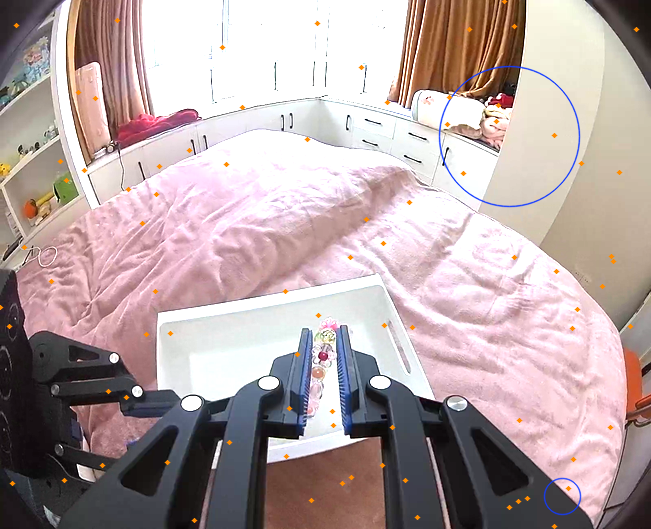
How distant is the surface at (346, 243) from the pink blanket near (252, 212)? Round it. ~8 inches
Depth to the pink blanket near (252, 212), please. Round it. About 20 inches from the camera.
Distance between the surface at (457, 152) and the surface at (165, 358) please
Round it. Just about 64 inches.
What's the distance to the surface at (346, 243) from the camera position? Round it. About 20 inches from the camera.
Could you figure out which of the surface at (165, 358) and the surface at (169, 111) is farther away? The surface at (169, 111) is the more distant one.
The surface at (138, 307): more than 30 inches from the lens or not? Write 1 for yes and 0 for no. 0
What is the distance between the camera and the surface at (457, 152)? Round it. It's 49 inches away.
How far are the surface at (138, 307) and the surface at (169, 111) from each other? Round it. I'd say 76 inches.
